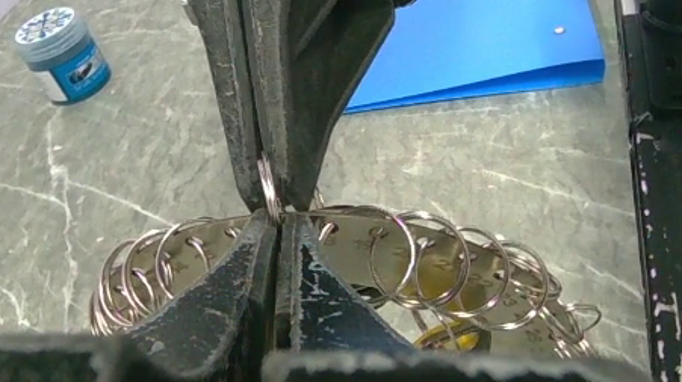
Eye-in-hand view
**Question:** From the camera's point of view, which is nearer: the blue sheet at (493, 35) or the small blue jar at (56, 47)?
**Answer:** The blue sheet.

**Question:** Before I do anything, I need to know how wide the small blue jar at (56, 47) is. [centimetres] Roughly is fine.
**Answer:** Approx. 6 cm.

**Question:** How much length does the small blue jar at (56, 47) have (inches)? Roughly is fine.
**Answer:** Approx. 3 in.

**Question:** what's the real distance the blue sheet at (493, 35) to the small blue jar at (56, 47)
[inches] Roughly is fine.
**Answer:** Approx. 15 in.

